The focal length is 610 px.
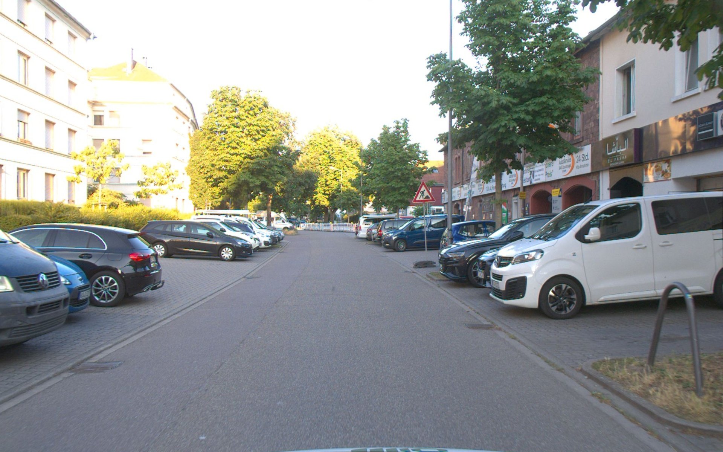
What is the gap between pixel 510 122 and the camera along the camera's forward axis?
15.6 meters

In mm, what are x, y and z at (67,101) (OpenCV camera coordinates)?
(-19294, -7399, 39121)

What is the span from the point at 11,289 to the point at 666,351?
7.16 m

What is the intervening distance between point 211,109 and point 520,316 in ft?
101

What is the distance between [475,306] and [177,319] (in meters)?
5.48

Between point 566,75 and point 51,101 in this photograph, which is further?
point 51,101

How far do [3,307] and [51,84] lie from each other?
3585cm

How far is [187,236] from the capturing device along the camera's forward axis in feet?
79.3

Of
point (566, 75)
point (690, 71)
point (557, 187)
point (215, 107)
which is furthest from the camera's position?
point (215, 107)

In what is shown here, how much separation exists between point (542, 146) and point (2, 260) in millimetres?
16384

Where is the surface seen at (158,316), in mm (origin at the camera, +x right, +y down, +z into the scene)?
(-3551, 1535, 10335)

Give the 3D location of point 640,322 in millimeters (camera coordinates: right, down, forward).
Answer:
(4093, 1433, 9111)

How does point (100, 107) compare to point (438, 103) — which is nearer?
point (438, 103)

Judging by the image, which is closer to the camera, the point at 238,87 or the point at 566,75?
the point at 566,75

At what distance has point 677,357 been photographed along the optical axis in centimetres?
638

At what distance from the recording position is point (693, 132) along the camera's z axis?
1597cm

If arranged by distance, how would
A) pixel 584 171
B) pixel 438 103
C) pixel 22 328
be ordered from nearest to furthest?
pixel 22 328, pixel 438 103, pixel 584 171

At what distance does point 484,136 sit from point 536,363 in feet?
34.0

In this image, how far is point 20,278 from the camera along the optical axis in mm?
6765

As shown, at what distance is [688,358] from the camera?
632 centimetres

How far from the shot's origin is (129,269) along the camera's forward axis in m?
11.2

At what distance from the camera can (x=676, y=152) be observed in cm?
1679

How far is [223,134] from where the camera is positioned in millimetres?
36887
